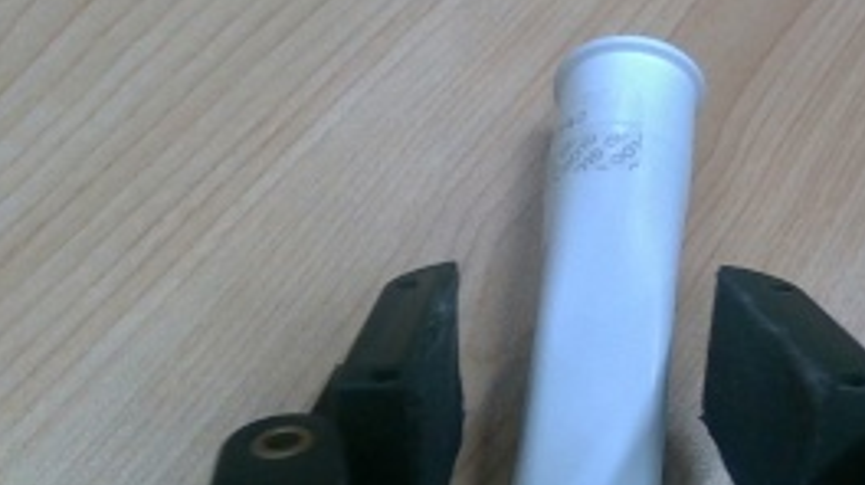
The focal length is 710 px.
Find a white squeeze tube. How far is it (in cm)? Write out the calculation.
Pixel: (630, 83)
Edge pixels: (538, 320), (668, 335)
Apparent size = sqrt((668 - 538)^2 + (335 - 320)^2) = 131 px
Real size: about 1.9 cm
Distance from the camera = focal length * real size / apparent size = 710 * 1.9 / 131 = 10.3 cm
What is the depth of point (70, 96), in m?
0.139
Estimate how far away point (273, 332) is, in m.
0.120
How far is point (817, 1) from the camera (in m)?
0.158
